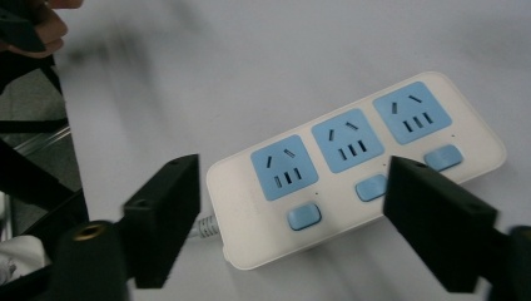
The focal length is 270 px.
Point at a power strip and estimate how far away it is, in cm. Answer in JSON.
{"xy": [297, 188], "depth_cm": 16.2}
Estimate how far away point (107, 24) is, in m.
0.334
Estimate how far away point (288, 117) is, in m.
0.219
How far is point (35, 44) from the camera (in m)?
0.170
